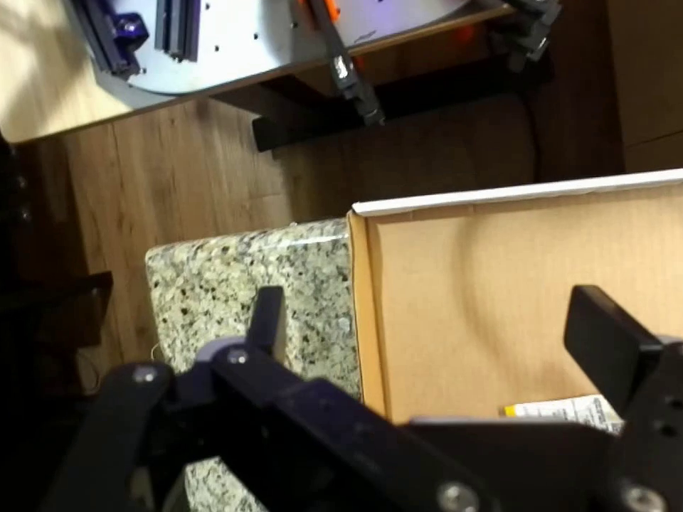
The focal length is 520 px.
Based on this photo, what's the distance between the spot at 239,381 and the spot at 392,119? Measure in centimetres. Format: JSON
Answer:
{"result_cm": 108.4}
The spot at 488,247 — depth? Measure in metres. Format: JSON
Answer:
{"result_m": 0.388}
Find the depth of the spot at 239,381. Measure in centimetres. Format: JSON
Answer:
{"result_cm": 10.7}
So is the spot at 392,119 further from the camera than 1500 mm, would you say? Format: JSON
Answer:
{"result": false}
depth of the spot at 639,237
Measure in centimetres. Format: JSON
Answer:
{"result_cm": 36.6}
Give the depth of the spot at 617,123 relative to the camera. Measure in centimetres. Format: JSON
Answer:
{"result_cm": 106.7}
